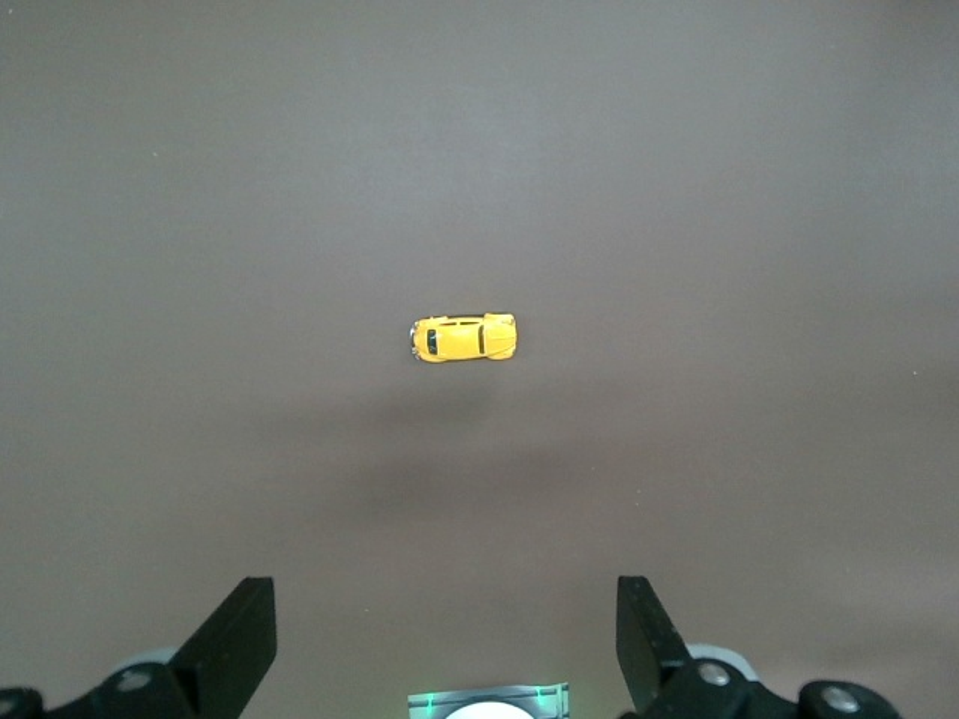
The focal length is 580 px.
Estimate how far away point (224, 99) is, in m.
0.563
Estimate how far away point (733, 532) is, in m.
0.677
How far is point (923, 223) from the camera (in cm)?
62.0
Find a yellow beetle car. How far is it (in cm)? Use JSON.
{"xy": [444, 337], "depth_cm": 58.6}
